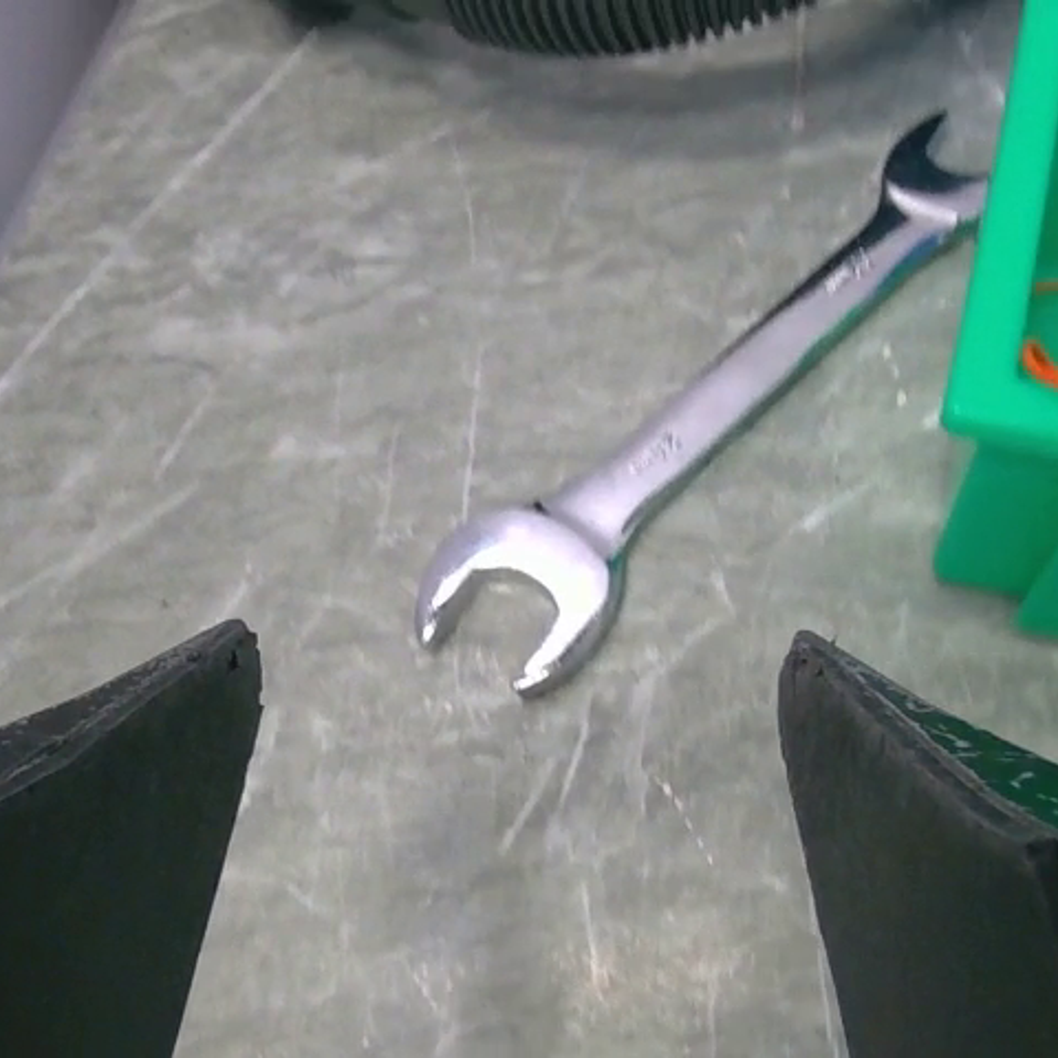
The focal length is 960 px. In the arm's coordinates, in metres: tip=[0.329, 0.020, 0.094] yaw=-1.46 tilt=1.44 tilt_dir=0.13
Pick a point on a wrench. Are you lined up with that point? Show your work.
Wrench: at (556, 541)
Where the gripper would land, going straight down: (585, 793)
Gap right in the picture: about -0.005 m
Gap up in the picture: about 0.061 m
Picture right, in the arm's axes = (cos(yaw), sin(yaw)) = (cos(-1.46), sin(-1.46)) = (0.111, -0.994)
Picture up, in the arm's axes = (-sin(yaw), cos(yaw)) = (0.994, 0.111)
Move = gap right * picture right + gap up * picture up = -0.005 * (0.111, -0.994) + 0.061 * (0.994, 0.111) = (0.060, 0.012) m
New position = tip + move = (0.329, 0.020) + (0.060, 0.012) = (0.389, 0.032) m
Length of the move = sqrt(0.060^2 + 0.012^2) = 0.061 m
Lined up (within 0.02 m)? 0.061 >= 0.02, so no
